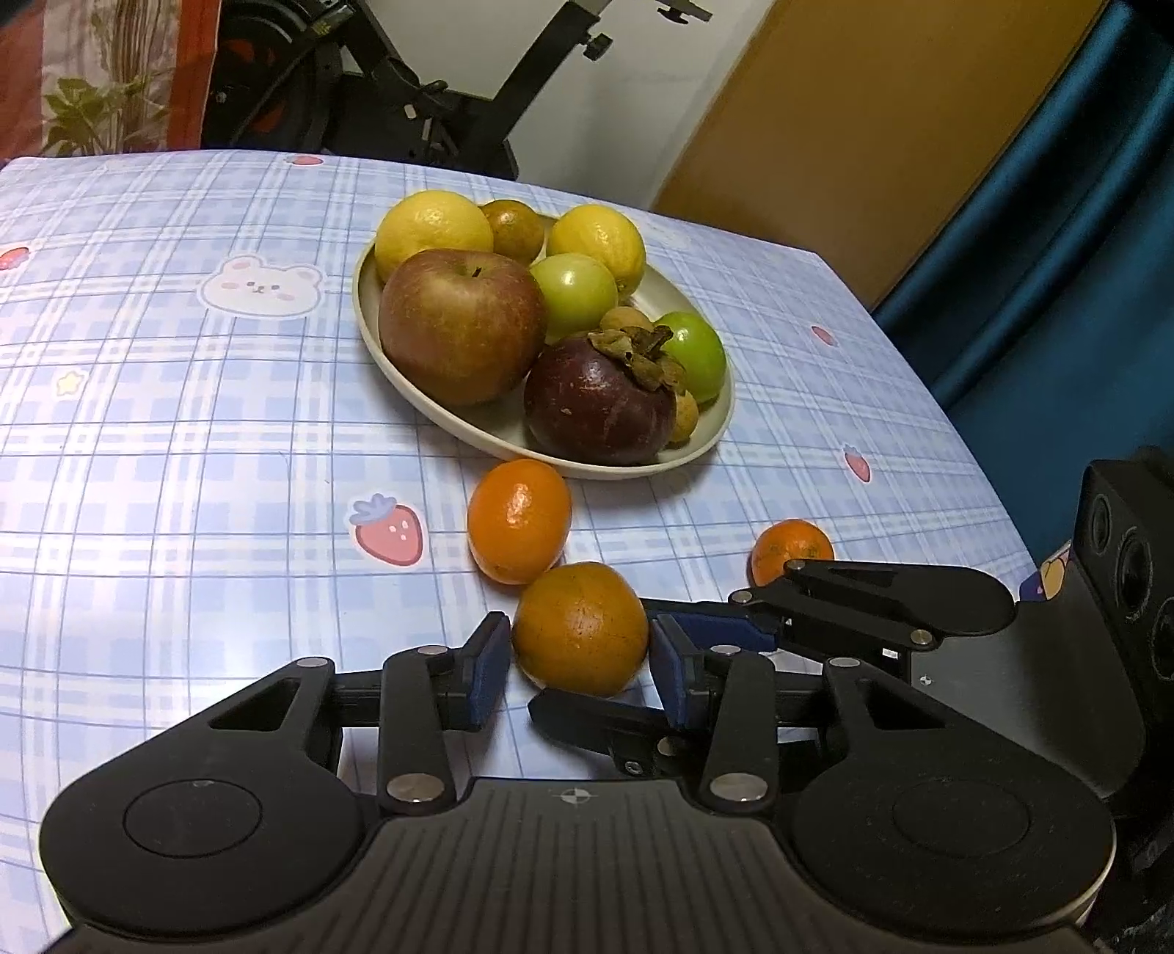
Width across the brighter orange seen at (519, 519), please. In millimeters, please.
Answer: 34 mm
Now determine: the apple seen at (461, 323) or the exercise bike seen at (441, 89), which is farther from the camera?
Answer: the exercise bike
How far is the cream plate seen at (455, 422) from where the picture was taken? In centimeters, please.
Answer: 18.5 cm
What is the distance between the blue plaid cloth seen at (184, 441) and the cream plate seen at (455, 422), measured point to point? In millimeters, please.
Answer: 106 mm
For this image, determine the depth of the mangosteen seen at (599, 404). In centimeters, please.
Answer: 18.8 cm
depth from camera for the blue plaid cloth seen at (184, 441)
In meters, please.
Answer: 0.166 m
